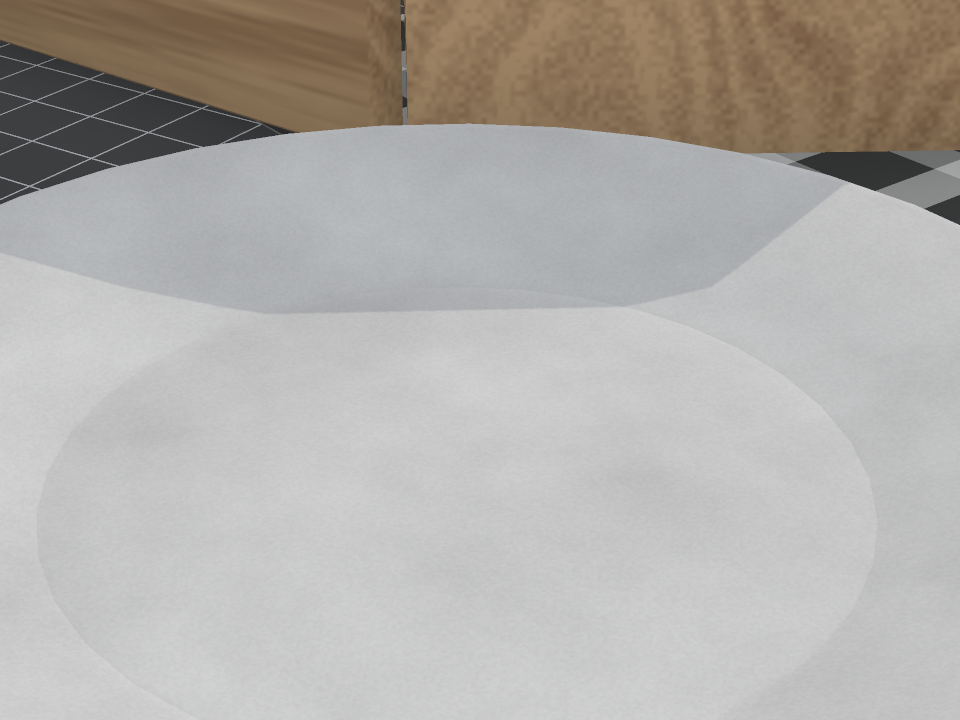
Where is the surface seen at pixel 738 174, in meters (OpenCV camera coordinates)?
(0.061, -0.044, 0.381)

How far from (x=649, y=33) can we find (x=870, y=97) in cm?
6.4

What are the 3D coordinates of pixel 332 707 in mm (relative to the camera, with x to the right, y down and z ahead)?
(-22, 52, 243)

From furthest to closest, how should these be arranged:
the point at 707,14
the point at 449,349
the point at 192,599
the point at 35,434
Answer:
the point at 707,14 → the point at 449,349 → the point at 35,434 → the point at 192,599

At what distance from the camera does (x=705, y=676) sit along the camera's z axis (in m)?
0.250

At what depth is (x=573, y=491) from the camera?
0.293m

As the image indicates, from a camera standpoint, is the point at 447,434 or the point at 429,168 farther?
the point at 429,168

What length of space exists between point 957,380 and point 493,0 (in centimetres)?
16.9

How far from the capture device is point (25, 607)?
0.261 m

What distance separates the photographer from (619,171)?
0.388 m

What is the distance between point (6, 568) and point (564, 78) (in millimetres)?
220

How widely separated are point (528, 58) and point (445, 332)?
112mm

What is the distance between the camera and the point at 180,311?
1.140ft

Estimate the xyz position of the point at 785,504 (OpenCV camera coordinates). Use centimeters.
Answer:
(5.5, 2.6, 29.0)

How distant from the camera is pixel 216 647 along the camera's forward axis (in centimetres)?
25.5

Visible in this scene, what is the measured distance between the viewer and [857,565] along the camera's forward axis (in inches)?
10.81

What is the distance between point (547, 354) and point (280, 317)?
60 millimetres

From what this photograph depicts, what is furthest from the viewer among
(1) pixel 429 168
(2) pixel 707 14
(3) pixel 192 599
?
(2) pixel 707 14

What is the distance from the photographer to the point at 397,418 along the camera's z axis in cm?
31.5

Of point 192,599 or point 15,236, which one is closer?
point 192,599

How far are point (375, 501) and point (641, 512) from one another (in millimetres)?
48

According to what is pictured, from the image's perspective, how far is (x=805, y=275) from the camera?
0.352m

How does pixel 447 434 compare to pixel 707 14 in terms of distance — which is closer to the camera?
pixel 447 434
